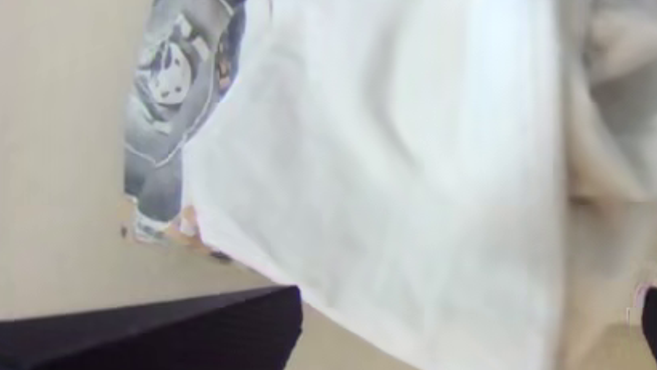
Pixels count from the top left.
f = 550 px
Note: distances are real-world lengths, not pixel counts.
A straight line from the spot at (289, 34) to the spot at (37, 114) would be 42 cm long.
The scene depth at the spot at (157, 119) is 27 cm.
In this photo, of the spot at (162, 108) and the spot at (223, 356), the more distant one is the spot at (162, 108).
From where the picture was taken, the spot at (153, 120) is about 27 cm away.
